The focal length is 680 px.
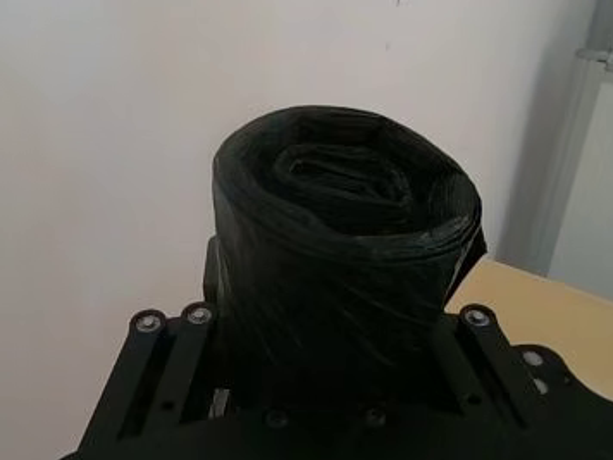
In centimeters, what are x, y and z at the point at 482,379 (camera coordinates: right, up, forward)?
(3.8, -3.2, 14.7)

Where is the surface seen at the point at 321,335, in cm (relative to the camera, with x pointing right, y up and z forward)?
(0.3, -2.0, 13.2)

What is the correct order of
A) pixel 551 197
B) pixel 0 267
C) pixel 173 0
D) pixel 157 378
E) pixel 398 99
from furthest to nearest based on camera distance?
pixel 551 197 > pixel 398 99 > pixel 173 0 > pixel 0 267 > pixel 157 378

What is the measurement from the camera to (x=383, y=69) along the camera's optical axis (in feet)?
1.450

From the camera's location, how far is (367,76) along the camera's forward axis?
426 mm

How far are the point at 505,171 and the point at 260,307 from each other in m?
0.755

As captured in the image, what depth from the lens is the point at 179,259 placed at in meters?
0.301

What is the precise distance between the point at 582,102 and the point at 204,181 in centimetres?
75.1

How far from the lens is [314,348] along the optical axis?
5.31 inches

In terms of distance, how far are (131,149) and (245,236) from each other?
14.0cm

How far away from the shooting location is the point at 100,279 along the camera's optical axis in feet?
0.841

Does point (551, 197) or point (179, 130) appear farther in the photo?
point (551, 197)

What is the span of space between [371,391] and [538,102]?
2.672 ft

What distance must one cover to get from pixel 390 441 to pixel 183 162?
0.612 ft

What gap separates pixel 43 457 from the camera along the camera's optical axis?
0.827 feet

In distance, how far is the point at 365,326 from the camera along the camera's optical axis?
0.426 feet

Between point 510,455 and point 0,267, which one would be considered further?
point 0,267

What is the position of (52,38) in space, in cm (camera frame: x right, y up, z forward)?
(-8.0, 6.0, 20.9)

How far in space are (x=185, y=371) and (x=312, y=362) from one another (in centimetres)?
2.7

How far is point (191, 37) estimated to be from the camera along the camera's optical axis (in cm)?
26.9

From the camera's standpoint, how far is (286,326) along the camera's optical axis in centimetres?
13.2

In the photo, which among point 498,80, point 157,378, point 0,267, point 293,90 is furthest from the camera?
point 498,80

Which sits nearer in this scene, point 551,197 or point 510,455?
point 510,455
